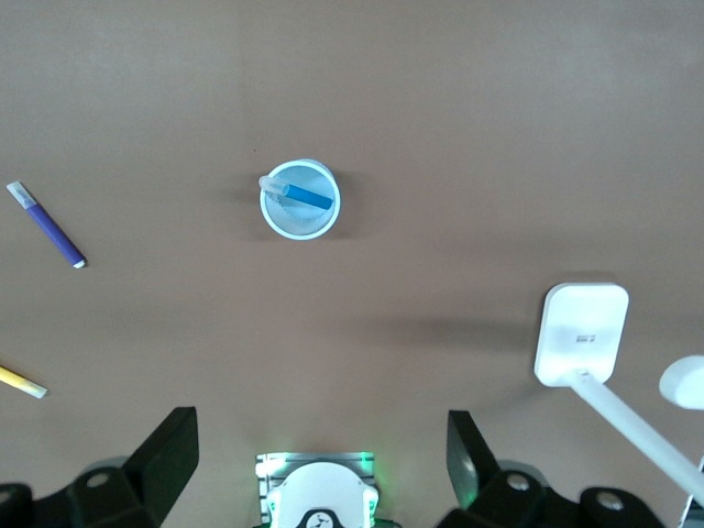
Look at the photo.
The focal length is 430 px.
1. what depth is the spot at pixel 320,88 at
About 534 mm.
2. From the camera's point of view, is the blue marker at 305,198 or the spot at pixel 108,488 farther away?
The blue marker at 305,198.
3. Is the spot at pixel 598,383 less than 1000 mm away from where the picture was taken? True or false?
True.
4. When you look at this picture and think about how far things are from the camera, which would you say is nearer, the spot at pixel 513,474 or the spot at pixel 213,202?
The spot at pixel 513,474.
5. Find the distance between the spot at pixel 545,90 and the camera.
About 542 mm.
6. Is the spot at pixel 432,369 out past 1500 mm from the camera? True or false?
False.
